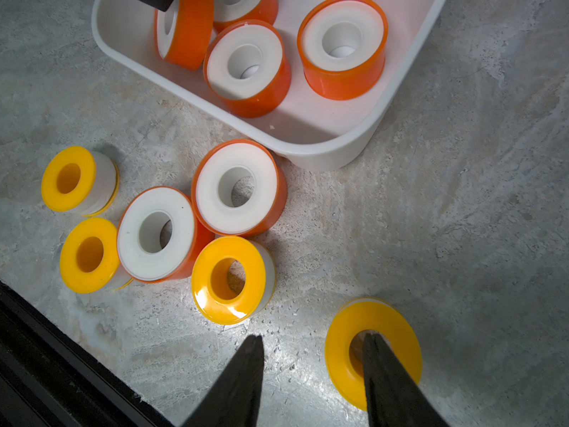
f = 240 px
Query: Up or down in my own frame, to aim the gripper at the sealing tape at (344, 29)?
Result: up
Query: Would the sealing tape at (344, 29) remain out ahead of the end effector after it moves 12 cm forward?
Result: yes
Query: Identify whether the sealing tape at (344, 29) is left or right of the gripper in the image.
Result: right
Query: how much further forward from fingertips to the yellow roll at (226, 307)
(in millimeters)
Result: 58
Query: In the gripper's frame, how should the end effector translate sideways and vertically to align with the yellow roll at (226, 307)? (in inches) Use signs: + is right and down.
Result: -2.3, 1.7
